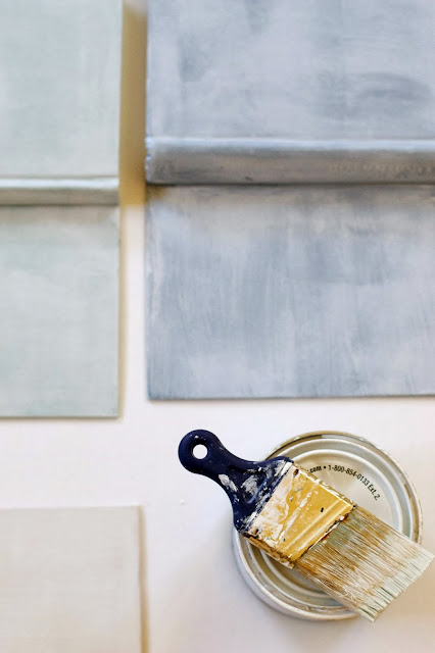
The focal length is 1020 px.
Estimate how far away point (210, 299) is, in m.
0.627
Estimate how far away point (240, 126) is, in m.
0.628
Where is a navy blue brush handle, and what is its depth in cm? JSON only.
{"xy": [232, 473], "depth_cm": 56.0}
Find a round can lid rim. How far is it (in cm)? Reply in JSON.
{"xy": [239, 538], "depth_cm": 57.2}
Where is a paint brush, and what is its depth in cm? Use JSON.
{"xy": [311, 526], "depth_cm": 54.7}
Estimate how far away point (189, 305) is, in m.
0.625
